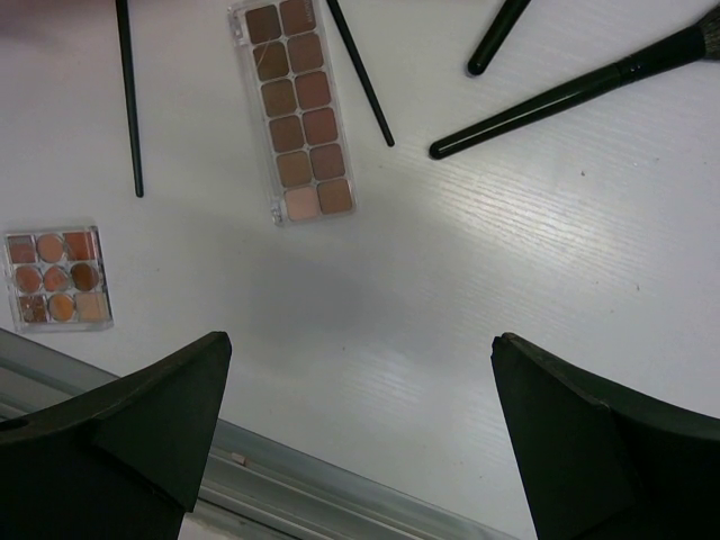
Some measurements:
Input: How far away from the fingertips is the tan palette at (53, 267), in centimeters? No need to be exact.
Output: roughly 26 cm
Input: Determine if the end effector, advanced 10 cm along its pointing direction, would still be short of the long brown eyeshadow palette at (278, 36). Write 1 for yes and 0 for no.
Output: 1
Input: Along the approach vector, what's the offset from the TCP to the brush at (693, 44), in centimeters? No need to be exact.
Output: roughly 16 cm
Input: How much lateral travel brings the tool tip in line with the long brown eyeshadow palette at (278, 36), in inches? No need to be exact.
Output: left: 2 in
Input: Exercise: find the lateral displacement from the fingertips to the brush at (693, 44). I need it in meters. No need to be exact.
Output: right: 0.18 m
